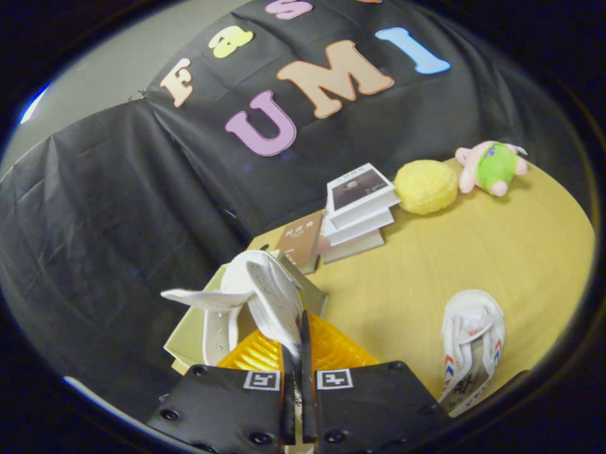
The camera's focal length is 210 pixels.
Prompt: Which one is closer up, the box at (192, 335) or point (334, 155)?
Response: The box at (192, 335)

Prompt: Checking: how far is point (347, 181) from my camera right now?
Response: Roughly 24.7 inches

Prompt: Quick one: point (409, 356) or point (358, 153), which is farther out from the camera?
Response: Point (358, 153)

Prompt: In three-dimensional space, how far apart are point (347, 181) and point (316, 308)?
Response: Roughly 17.5 inches

